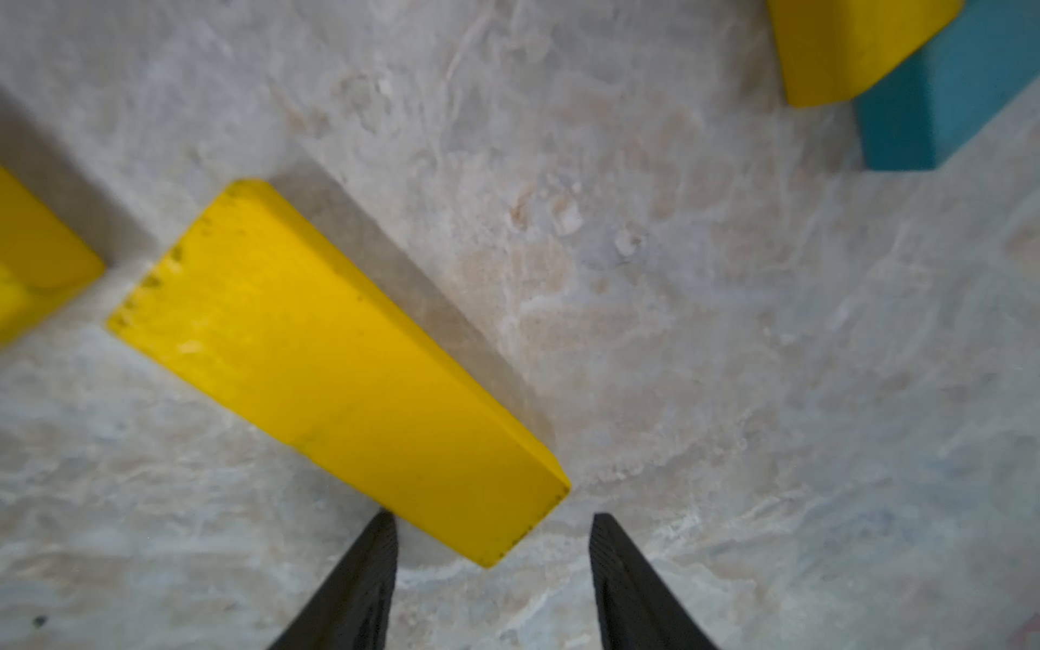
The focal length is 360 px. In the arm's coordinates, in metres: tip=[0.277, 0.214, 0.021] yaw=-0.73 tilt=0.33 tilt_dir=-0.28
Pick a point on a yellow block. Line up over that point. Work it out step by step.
Yellow block: at (843, 41)
Where the gripper would land: (500, 533)
Offset right in the picture: about 0.068 m
Offset up in the picture: about 0.105 m
Picture right, in the arm's axes = (cos(yaw), sin(yaw)) = (cos(-0.73), sin(-0.73)) = (0.745, -0.667)
Picture up, in the arm's axes = (-sin(yaw), cos(yaw)) = (0.667, 0.745)
Move = offset right * picture right + offset up * picture up = 0.068 * (0.745, -0.667) + 0.105 * (0.667, 0.745) = (0.121, 0.033) m
Goal = tip + move = (0.277, 0.214) + (0.121, 0.033) = (0.398, 0.247) m
Distance to move = sqrt(0.121^2 + 0.033^2) = 0.125 m
Already lined up (within 0.02 m)? 0.125 >= 0.02, so no
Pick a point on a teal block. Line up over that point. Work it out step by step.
Teal block: at (922, 111)
Where the gripper would land: (500, 533)
Offset right in the picture: about 0.099 m
Offset up in the picture: about 0.095 m
Picture right, in the arm's axes = (cos(yaw), sin(yaw)) = (cos(-0.73), sin(-0.73)) = (0.745, -0.667)
Picture up, in the arm's axes = (-sin(yaw), cos(yaw)) = (0.667, 0.745)
Move = offset right * picture right + offset up * picture up = 0.099 * (0.745, -0.667) + 0.095 * (0.667, 0.745) = (0.137, 0.005) m
Goal = tip + move = (0.277, 0.214) + (0.137, 0.005) = (0.414, 0.219) m
Distance to move = sqrt(0.137^2 + 0.005^2) = 0.137 m
Already lined up (within 0.02 m)? 0.137 >= 0.02, so no
